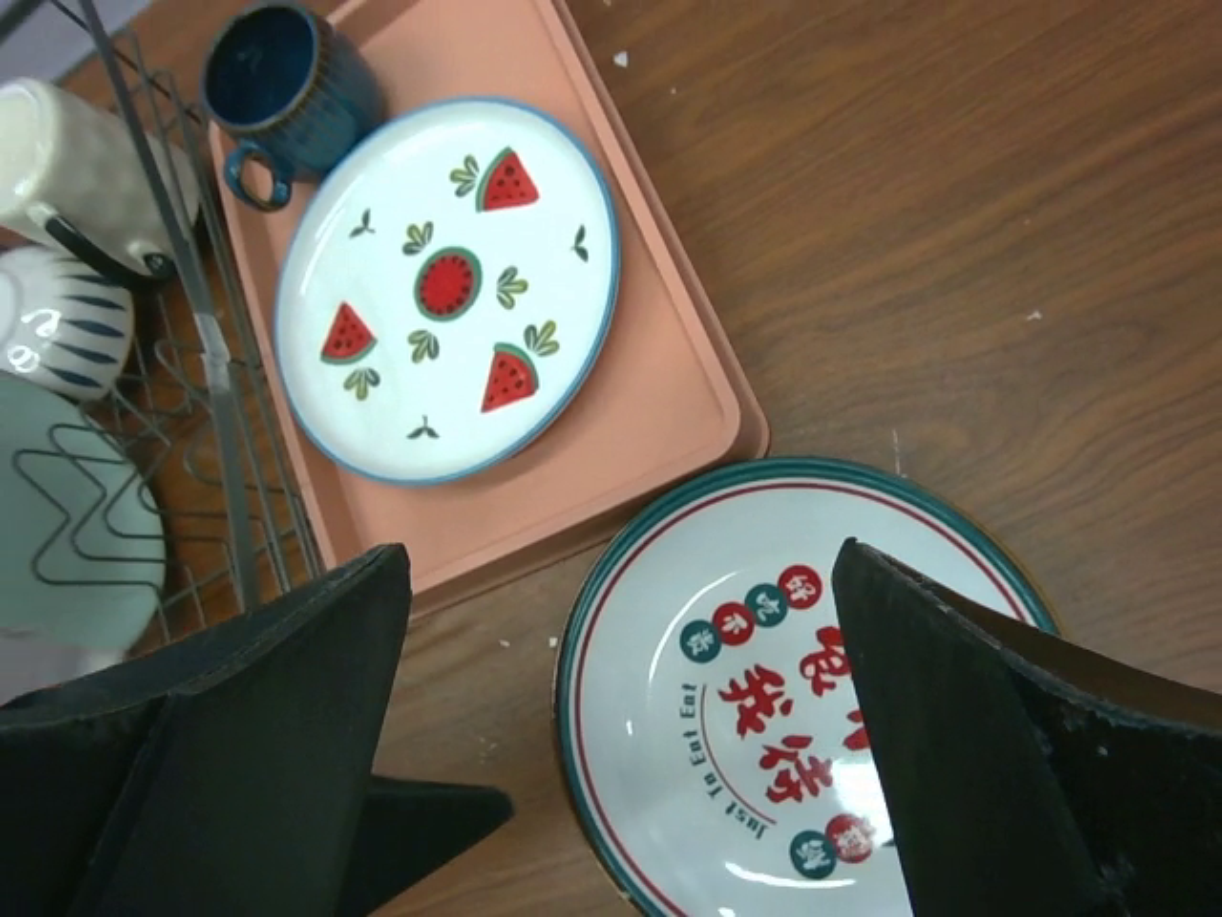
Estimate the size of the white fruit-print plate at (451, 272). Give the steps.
True size ≈ 20.3 cm
Opposite edges: (384, 479), (510, 102)
Size in the image = √((510 − 384)² + (479 − 102)²) = 397 px
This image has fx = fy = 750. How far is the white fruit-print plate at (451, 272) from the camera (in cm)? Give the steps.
Depth = focal length × true size ÷ size in the image = 750 × 20.3 ÷ 397 = 38.4 cm
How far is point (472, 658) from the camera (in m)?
0.391
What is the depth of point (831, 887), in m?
0.296
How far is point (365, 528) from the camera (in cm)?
40.0
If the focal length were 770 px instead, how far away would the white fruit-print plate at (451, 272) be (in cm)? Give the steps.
Depth = focal length × true size ÷ size in the image = 770 × 20.3 ÷ 397 = 39.4 cm
